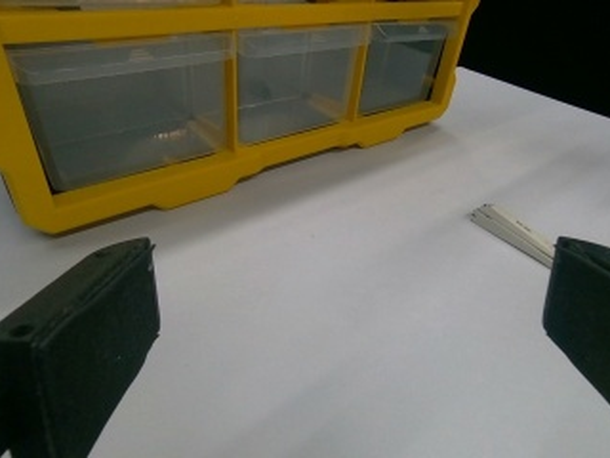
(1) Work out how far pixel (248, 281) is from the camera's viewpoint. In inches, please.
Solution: Approximately 9.1 in
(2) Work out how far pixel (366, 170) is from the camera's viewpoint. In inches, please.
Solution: Approximately 13.7 in
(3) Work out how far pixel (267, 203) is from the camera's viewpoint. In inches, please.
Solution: Approximately 11.6 in
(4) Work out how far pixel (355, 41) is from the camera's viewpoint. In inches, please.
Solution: Approximately 12.2 in
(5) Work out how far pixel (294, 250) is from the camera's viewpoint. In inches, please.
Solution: Approximately 10.1 in
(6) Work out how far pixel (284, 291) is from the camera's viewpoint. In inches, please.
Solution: Approximately 9.0 in
